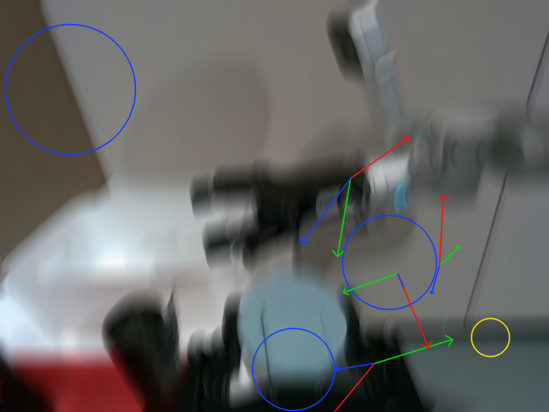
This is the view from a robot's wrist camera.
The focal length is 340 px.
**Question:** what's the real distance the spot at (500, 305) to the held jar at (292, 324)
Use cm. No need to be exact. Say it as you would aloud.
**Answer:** One hundred thirteen centimetres

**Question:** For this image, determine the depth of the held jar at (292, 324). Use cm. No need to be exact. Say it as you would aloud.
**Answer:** Sixteen centimetres

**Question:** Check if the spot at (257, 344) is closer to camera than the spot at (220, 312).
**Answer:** Yes

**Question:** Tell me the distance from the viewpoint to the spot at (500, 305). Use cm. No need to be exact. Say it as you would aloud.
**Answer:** One hundred two centimetres

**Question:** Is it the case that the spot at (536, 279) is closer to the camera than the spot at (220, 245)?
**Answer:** No

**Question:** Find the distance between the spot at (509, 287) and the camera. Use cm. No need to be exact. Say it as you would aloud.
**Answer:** Ninety-eight centimetres

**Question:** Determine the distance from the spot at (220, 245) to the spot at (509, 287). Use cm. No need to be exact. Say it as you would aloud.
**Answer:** One hundred five centimetres

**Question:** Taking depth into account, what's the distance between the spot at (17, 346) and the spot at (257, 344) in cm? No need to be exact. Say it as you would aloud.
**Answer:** Forty-eight centimetres

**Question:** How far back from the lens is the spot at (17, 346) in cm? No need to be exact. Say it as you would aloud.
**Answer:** Forty-six centimetres

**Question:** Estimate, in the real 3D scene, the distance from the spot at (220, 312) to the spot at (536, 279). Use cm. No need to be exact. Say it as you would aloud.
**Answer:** Ninety-eight centimetres

